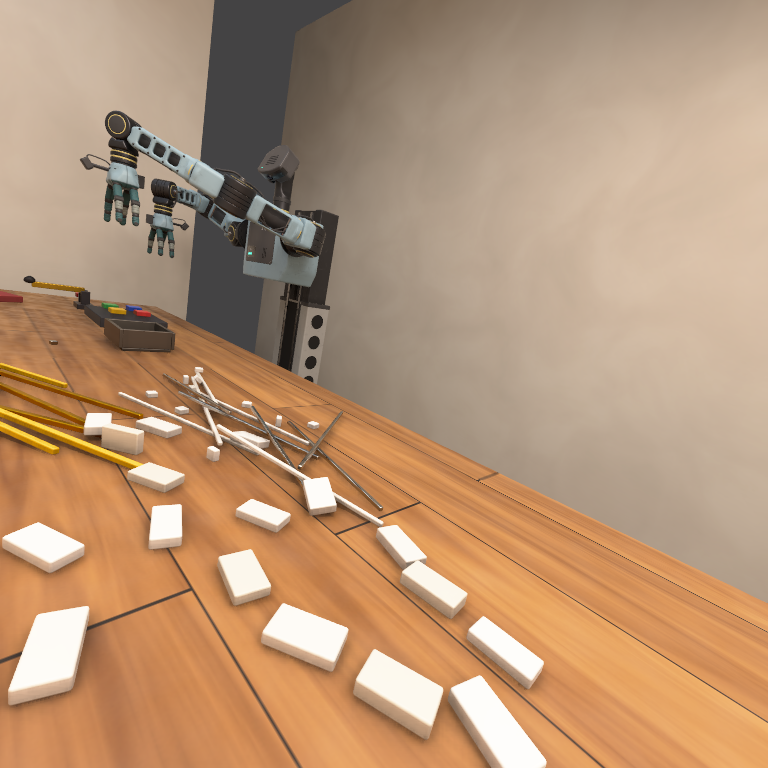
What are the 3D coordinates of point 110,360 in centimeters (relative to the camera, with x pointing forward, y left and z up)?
(84.5, 58.7, 5.0)

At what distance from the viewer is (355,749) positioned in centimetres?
21.7

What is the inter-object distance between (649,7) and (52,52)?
7.054ft

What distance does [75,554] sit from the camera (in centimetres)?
30.3

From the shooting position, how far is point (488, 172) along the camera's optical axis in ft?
5.60

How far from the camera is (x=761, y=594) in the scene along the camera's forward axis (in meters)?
1.14

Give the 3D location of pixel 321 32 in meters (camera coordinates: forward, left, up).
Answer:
(2.479, 0.393, 2.213)

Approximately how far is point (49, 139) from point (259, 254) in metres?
1.02

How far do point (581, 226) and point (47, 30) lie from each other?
2.13 meters

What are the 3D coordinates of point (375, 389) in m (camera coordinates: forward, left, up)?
(2.206, 0.048, -0.031)

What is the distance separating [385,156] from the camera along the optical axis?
212.1cm

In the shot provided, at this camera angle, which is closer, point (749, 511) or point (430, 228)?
point (749, 511)

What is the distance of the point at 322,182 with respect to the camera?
250.0 centimetres

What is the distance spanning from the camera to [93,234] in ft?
5.72

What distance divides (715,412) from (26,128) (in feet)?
8.63

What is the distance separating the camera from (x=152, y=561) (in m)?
0.32

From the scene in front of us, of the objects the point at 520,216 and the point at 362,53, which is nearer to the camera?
the point at 520,216

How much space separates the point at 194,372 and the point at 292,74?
109.77 inches

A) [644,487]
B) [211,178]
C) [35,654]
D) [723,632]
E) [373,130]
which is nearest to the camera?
[35,654]

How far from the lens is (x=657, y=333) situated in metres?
1.30

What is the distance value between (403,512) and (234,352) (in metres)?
0.88

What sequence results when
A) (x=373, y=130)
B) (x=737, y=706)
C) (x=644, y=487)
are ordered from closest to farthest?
(x=737, y=706) → (x=644, y=487) → (x=373, y=130)

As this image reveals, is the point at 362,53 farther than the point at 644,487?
Yes
